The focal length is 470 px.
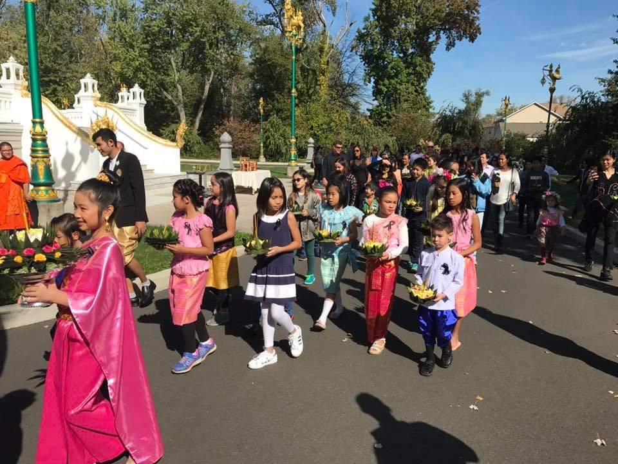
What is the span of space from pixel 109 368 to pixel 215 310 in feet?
9.98

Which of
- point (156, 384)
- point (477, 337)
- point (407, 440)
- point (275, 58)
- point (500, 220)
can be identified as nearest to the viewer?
point (407, 440)

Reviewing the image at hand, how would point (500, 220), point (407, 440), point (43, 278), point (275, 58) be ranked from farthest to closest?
point (275, 58) → point (500, 220) → point (407, 440) → point (43, 278)

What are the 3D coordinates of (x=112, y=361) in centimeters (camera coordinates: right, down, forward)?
(-114, 75, 271)

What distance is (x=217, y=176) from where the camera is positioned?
16.2ft

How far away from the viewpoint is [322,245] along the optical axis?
5613mm

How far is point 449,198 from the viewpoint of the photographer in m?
5.12

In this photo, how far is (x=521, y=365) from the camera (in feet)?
15.4

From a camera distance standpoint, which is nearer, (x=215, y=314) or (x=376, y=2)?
(x=215, y=314)

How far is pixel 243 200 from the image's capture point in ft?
54.9

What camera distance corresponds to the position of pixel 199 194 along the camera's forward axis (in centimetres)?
441

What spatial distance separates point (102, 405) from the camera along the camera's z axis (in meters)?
2.76

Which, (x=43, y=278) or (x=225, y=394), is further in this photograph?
(x=225, y=394)

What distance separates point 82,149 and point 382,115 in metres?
35.4

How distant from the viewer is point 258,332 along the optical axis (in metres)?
5.37

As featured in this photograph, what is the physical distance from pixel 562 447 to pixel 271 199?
3.06 meters

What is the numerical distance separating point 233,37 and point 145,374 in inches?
1734

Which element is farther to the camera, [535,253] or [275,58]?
[275,58]

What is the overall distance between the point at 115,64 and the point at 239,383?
43.5 metres

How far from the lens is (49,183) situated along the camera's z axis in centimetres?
947

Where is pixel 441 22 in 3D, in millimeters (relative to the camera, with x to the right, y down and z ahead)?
(12859, -20369, 45469)

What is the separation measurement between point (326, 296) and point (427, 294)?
64.6 inches

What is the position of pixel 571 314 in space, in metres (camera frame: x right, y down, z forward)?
(3.50, 1.09, 6.23)
